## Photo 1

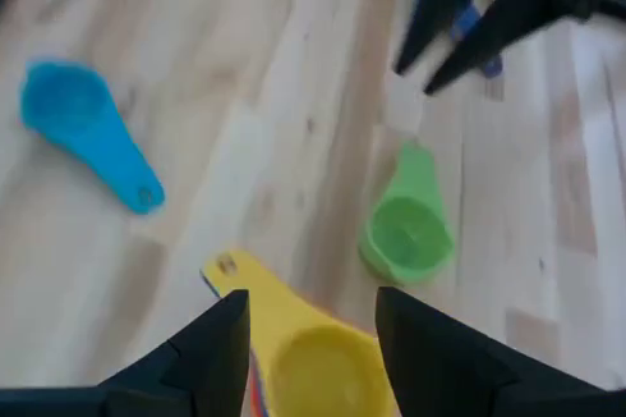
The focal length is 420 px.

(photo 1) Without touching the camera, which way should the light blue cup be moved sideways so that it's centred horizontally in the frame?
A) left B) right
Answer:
B) right
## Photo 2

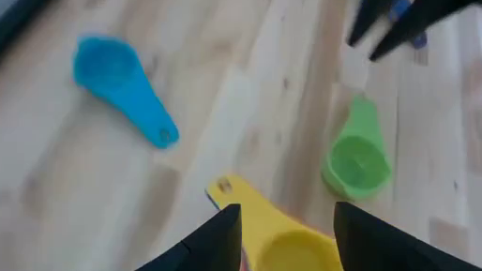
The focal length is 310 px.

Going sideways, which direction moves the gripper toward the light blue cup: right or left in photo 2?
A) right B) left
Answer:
B) left
